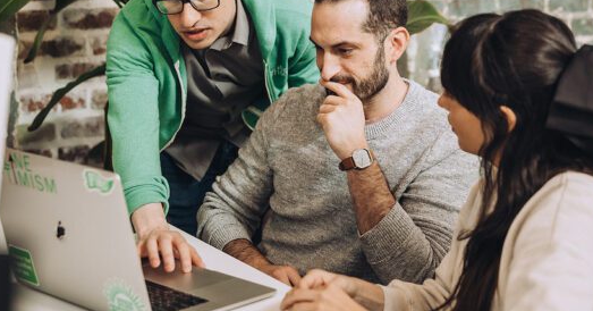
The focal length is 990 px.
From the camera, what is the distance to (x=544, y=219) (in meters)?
1.22

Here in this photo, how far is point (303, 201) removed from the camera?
2133 mm

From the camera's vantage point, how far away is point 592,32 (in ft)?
12.1

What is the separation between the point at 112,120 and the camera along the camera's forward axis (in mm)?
2308

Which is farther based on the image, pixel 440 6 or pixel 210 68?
pixel 440 6

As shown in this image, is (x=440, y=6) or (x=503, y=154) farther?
(x=440, y=6)

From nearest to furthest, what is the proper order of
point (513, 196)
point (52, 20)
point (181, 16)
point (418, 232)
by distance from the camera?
1. point (513, 196)
2. point (418, 232)
3. point (181, 16)
4. point (52, 20)

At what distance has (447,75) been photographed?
1.41 m

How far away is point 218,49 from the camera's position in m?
2.43

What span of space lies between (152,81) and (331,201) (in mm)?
563

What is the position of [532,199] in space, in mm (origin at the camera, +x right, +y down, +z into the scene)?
(307, 57, 1277)

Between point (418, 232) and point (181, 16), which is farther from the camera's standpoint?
point (181, 16)

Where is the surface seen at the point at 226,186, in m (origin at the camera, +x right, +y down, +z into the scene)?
(-0.16, 0.07, 2.28)

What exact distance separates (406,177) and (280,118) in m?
0.35

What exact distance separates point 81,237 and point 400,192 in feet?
2.56

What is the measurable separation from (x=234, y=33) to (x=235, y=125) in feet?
1.04

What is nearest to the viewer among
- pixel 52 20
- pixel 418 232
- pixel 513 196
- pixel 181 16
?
pixel 513 196

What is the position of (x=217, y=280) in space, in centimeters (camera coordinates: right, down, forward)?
(-13, 21, 165)

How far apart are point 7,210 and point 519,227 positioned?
801mm

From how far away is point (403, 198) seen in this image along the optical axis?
6.60 feet

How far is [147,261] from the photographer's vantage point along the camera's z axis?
1784 millimetres

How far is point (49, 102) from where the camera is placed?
2969 millimetres

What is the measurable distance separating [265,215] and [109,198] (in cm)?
98
